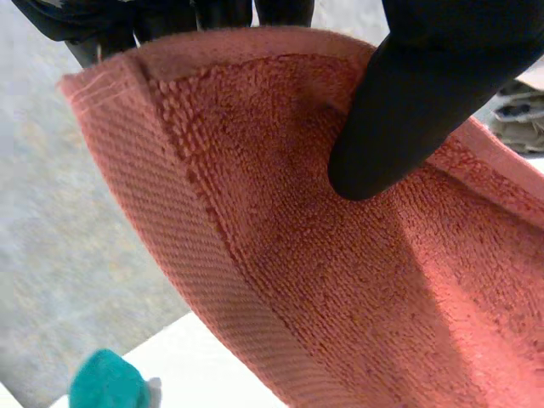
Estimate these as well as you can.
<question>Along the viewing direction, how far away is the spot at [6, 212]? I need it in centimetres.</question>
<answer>Around 57.4 cm</answer>
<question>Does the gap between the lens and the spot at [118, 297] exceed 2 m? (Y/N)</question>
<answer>N</answer>
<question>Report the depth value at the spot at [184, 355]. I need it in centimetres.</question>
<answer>Around 54.2 cm</answer>
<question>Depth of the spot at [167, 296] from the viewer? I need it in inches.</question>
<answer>Around 26.8 in</answer>
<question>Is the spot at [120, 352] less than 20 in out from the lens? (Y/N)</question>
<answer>N</answer>
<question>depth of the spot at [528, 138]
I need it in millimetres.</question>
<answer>Around 573 mm</answer>
